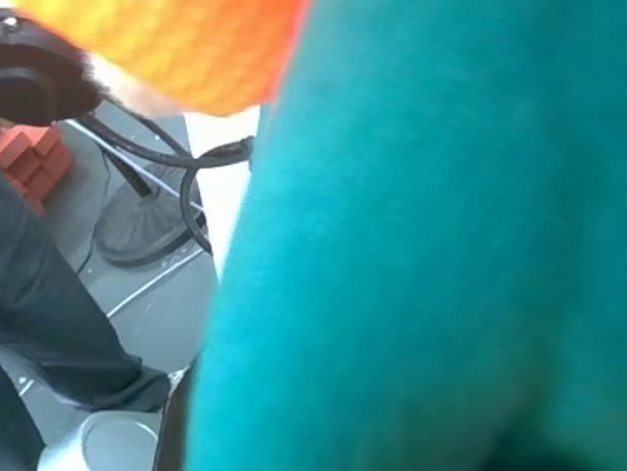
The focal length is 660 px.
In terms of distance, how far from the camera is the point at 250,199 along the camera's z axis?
66mm

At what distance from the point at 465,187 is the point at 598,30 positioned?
19 millimetres

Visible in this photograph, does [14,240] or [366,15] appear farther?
[14,240]

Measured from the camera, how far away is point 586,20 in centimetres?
6.3

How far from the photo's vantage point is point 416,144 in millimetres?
63

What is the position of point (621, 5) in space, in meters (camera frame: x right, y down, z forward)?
(0.029, -0.022, 0.063)

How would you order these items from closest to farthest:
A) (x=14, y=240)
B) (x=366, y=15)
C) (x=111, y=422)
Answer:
(x=366, y=15) → (x=111, y=422) → (x=14, y=240)

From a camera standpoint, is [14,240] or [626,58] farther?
[14,240]

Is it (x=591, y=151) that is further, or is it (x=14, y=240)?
(x=14, y=240)

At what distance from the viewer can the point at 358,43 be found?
0.062 metres

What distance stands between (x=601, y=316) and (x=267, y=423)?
0.118 feet

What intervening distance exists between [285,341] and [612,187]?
36 millimetres

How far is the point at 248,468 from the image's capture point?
0.216ft

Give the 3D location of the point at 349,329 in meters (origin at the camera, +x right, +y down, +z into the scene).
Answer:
(0.004, 0.009, 0.065)

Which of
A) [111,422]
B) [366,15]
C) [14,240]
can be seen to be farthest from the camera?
[14,240]

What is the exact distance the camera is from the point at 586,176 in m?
0.065

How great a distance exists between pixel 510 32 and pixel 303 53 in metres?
0.020

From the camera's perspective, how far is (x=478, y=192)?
0.065 meters

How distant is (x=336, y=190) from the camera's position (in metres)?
0.063

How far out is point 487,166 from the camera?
0.064 meters

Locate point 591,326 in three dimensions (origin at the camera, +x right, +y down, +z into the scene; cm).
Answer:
(2.9, 0.9, 6.9)

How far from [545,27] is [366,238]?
2.6cm
